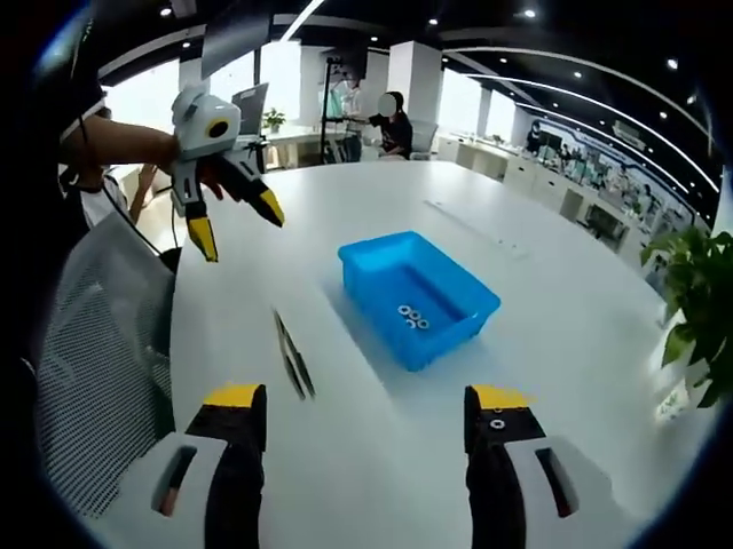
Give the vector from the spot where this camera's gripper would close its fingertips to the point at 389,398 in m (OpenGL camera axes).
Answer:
(0.015, -0.047, -0.077)

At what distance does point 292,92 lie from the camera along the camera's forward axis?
8.924 feet

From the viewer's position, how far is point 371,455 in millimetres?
159

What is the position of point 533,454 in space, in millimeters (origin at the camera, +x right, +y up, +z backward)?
(70, -75, -65)

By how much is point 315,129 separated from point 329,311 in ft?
9.262

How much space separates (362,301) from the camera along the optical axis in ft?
0.916

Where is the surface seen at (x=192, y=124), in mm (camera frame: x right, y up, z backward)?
(-182, 161, -161)

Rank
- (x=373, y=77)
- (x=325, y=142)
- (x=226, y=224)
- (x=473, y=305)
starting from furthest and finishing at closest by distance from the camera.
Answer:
(x=373, y=77) > (x=325, y=142) > (x=226, y=224) > (x=473, y=305)

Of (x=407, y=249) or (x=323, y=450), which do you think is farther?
(x=407, y=249)

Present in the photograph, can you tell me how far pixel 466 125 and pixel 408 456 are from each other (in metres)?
5.330

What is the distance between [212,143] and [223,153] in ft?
0.092

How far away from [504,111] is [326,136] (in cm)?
463.4

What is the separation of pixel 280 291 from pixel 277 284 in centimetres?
1.5

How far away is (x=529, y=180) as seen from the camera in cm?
194.6

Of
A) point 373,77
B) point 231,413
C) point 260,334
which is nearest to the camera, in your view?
point 231,413

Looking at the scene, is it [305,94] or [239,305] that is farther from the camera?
[305,94]

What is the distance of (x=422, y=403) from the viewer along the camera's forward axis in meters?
0.199

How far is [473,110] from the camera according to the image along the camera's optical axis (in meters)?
3.749

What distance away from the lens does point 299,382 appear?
0.208m

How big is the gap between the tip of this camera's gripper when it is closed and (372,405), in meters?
0.088

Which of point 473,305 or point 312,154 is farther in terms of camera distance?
point 312,154

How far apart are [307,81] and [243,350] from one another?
4.043m

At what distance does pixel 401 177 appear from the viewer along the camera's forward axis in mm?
774

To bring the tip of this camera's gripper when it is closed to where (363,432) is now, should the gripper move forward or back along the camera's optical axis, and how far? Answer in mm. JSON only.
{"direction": "forward", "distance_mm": 50}

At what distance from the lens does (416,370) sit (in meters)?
0.225

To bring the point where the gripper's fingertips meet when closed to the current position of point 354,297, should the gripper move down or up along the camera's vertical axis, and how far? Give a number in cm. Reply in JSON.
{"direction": "up", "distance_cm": 4.0}

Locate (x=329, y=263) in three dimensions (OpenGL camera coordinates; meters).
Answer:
(-0.059, 0.024, -0.357)
